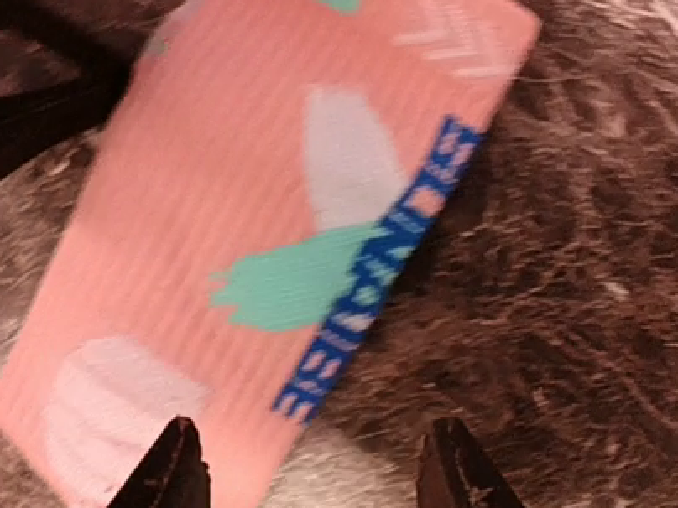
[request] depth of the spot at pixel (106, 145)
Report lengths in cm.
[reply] 14.7 cm.
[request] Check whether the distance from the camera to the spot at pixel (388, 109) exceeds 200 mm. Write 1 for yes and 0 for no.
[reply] 0
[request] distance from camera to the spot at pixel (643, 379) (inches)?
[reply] 6.4 in.
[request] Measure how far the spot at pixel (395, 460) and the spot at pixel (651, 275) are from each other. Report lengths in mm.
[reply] 99 mm.
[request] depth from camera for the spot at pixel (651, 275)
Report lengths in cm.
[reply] 16.4 cm.
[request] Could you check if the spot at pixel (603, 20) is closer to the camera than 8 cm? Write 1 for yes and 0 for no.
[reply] 0
